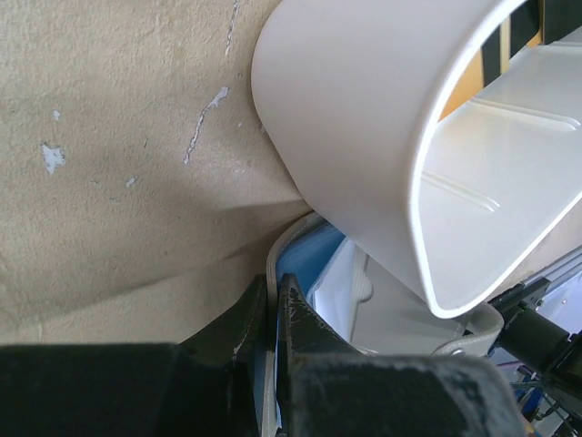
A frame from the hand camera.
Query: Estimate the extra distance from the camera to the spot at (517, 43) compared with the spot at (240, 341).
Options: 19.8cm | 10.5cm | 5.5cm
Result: 10.5cm
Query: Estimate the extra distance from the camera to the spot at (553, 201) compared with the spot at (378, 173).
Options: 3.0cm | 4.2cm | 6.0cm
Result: 6.0cm
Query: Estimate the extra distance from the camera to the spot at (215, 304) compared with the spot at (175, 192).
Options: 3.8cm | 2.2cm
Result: 3.8cm
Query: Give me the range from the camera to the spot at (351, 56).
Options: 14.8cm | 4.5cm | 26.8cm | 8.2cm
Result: 8.2cm
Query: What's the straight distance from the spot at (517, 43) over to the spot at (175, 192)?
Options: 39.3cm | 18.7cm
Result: 18.7cm
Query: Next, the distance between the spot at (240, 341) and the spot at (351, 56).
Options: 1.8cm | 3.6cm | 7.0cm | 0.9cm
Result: 7.0cm
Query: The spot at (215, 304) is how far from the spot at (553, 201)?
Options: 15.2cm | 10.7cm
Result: 15.2cm
